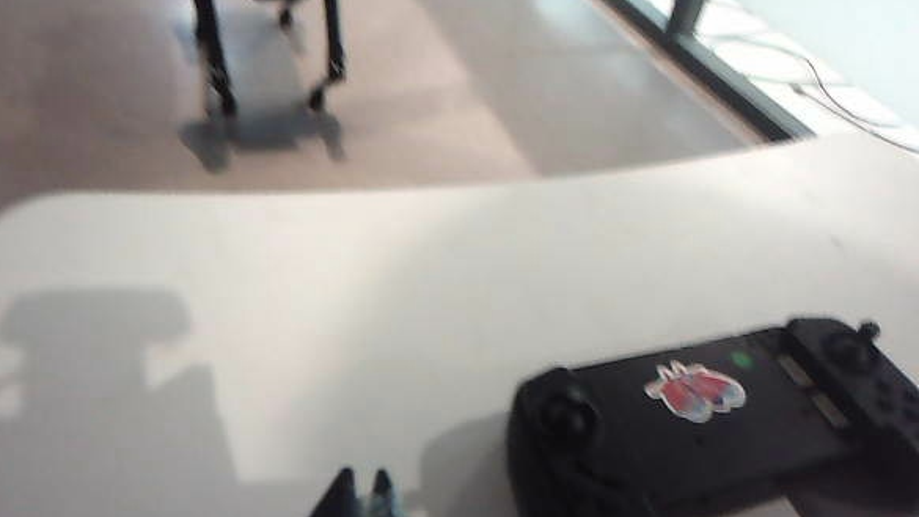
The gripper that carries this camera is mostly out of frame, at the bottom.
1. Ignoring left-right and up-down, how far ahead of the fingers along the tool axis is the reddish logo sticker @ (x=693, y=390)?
Roughly 21 centimetres.
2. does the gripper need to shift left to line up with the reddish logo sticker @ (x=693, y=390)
No
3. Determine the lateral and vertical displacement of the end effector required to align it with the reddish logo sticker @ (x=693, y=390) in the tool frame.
Right 14 centimetres, down 18 centimetres.
